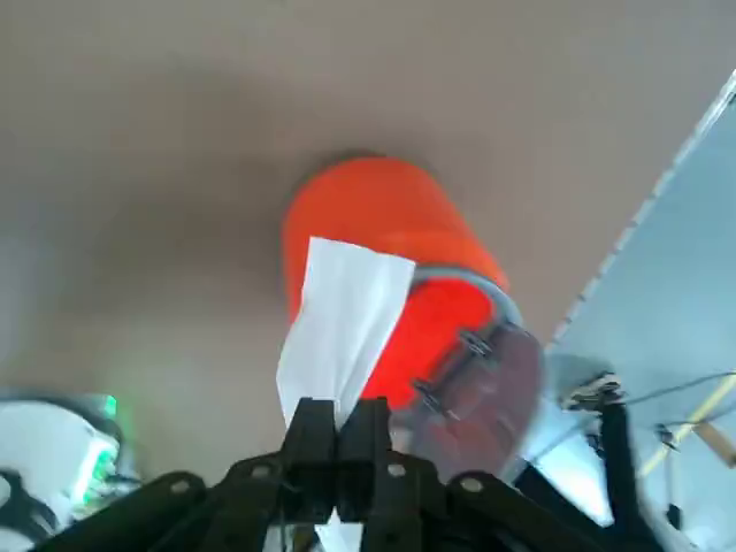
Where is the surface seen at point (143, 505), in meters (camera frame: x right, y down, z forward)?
(-0.046, 0.045, 0.089)

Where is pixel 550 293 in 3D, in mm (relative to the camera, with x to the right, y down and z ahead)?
(240, 18, 596)

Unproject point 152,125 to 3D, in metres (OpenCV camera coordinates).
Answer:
(-0.197, -0.140, 0.398)

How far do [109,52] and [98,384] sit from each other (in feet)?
1.261

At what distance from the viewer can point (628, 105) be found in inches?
18.43

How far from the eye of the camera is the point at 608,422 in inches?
85.57

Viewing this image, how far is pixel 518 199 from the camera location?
0.508 metres

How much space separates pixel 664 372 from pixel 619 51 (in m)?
2.066

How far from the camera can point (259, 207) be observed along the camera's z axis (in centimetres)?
45.8

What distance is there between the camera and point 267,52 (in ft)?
1.255

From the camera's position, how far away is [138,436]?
23.71 inches

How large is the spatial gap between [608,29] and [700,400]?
96.75 inches

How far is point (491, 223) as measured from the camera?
0.519 m

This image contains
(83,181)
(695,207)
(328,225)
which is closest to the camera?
(328,225)

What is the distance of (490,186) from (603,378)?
1849mm

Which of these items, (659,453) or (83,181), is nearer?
(83,181)

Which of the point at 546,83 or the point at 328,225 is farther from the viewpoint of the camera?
the point at 546,83

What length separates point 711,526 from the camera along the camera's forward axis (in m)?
3.052

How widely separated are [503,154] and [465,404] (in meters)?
0.276

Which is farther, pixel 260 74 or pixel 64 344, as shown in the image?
pixel 64 344

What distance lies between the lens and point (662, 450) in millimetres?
2418

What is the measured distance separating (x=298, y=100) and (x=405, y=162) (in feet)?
0.385

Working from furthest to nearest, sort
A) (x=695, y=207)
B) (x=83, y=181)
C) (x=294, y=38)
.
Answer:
(x=695, y=207) → (x=83, y=181) → (x=294, y=38)
